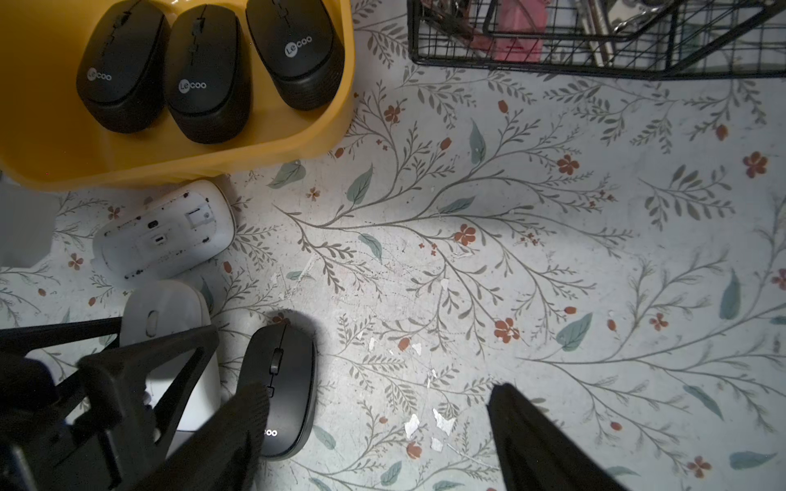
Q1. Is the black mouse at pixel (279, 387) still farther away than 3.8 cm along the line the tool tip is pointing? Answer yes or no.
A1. yes

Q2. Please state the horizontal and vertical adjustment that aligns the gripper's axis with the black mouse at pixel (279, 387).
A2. The gripper should go 7.6 cm left and 9.4 cm down.

